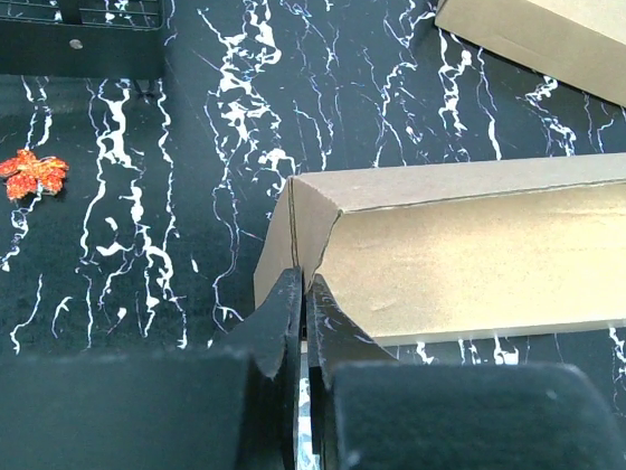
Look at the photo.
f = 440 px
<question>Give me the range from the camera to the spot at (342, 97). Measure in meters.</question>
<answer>0.41 m</answer>
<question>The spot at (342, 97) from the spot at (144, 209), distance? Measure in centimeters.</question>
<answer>21 cm</answer>
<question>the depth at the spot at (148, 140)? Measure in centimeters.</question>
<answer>35 cm</answer>
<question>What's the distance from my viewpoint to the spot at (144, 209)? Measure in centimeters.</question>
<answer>33 cm</answer>
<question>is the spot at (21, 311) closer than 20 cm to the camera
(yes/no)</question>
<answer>no</answer>
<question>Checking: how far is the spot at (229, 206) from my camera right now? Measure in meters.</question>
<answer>0.35 m</answer>
